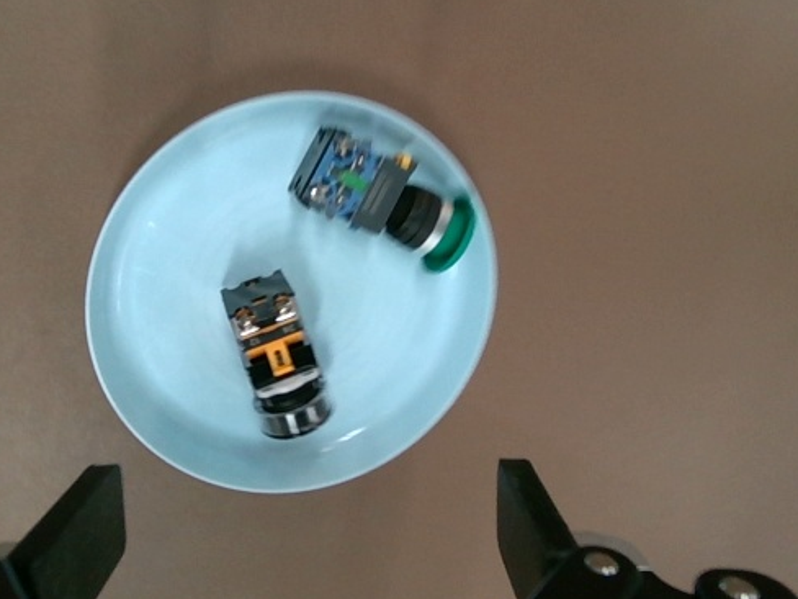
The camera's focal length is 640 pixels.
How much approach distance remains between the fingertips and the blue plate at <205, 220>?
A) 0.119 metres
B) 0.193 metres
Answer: A)
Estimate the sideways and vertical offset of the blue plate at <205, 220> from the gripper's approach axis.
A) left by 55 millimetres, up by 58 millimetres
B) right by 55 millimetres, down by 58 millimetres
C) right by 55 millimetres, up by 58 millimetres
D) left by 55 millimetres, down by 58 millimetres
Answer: A)
